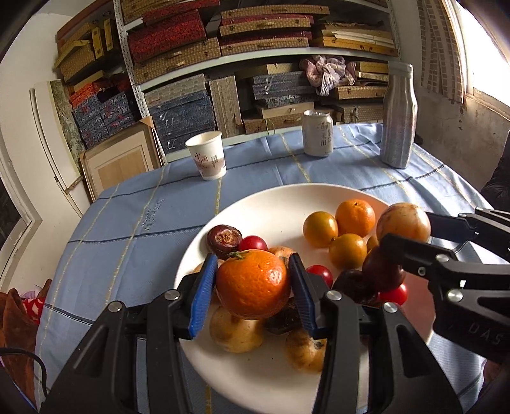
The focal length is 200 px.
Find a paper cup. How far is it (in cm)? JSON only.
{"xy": [207, 156], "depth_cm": 34.8}
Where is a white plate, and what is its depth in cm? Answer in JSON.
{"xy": [271, 204], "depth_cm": 25.1}
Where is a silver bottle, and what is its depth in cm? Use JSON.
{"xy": [398, 118], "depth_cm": 25.4}
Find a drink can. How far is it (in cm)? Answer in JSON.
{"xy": [318, 133], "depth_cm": 34.3}
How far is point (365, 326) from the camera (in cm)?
6.2
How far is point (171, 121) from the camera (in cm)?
107.3
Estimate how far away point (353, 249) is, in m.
0.16
